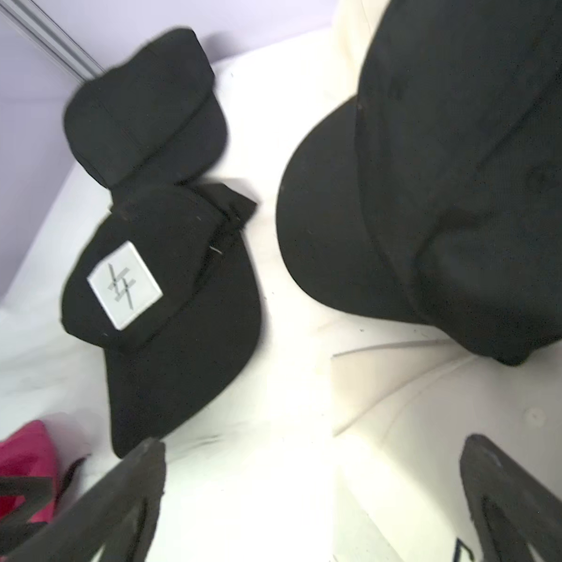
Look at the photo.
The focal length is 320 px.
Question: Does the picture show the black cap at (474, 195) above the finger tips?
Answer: yes

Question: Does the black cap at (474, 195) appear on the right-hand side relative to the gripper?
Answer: yes

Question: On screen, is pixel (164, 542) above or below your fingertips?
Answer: below

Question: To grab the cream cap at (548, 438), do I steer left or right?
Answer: right

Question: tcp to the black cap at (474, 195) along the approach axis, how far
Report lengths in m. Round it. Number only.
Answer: 0.04

